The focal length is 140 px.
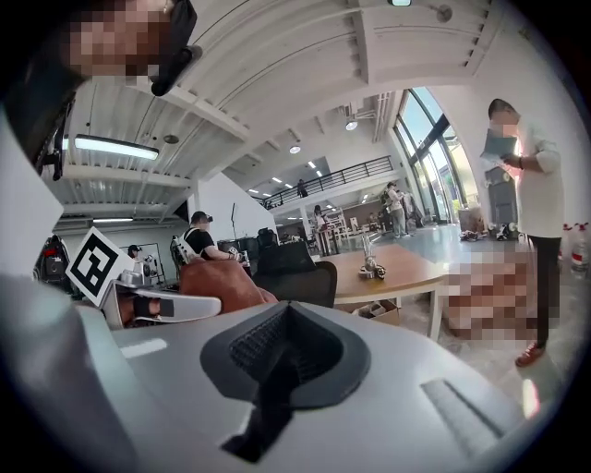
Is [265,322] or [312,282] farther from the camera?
[312,282]

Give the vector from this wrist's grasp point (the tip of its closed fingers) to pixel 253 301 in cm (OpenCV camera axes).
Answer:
(-4.9, 4.6, 8.0)

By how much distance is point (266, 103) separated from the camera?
5.057ft

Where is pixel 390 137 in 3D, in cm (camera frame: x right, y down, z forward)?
(422.8, -415.6, 459.1)

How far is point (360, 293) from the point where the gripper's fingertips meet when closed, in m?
0.653

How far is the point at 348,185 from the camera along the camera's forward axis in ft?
20.532

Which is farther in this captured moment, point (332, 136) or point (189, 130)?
point (332, 136)

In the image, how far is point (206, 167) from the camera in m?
2.439

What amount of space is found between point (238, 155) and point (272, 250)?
2.196 m

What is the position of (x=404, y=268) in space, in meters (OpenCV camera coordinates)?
(0.661, 0.206, 0.678)

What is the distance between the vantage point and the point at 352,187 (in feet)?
20.348

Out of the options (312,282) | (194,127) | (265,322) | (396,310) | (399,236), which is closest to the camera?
(265,322)

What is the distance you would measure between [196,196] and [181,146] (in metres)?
1.102

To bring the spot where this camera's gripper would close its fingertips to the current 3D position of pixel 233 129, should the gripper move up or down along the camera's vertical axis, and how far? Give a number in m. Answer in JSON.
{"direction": "up", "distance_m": 1.543}

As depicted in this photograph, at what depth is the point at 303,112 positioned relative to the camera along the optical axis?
159.5 cm

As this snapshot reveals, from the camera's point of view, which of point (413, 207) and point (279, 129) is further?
point (413, 207)

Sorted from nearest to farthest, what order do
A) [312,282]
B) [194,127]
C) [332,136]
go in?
[312,282] → [194,127] → [332,136]

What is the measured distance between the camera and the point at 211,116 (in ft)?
4.263

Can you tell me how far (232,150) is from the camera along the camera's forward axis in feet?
6.863

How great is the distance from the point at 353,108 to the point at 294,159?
3.628 meters

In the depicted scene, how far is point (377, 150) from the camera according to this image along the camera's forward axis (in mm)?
5467

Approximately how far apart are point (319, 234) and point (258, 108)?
3355 millimetres

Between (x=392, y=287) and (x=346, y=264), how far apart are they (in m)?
0.568

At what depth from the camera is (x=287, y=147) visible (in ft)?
21.359

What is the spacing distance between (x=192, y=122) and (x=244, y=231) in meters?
3.113

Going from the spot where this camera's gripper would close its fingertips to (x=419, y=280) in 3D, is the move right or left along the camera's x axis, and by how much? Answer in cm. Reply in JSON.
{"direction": "right", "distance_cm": 60.0}

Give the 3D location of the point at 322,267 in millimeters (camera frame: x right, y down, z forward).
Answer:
(158, 178, 704)
